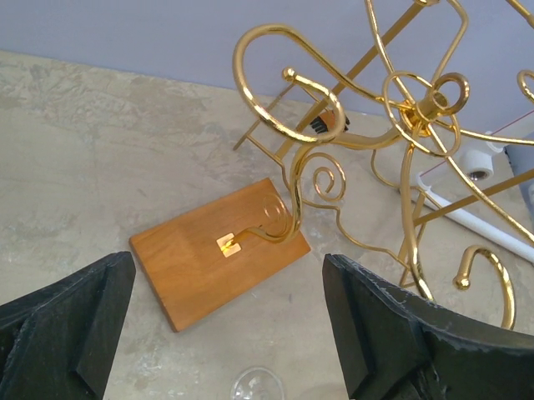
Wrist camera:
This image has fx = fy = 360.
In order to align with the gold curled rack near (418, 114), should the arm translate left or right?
right
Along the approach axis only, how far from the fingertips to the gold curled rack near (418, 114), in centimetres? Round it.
8 cm
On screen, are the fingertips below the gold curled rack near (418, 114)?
yes
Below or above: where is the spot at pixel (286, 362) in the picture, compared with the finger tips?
below
